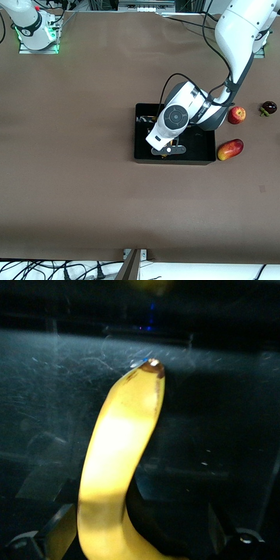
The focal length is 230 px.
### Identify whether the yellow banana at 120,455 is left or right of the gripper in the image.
left

